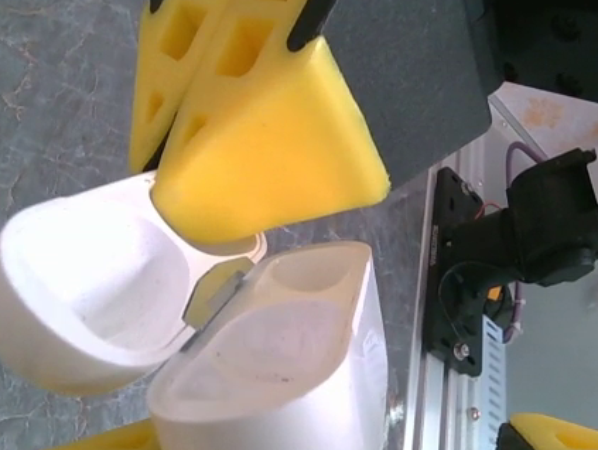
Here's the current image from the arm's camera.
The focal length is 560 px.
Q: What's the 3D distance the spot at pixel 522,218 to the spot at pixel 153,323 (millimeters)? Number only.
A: 386
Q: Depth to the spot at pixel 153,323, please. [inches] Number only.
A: 3.0
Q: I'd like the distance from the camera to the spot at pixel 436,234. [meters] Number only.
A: 0.492
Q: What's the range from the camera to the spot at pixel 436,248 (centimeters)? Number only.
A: 48.4
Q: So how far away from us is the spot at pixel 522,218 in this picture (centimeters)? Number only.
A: 41.2
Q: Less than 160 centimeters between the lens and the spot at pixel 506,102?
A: Yes
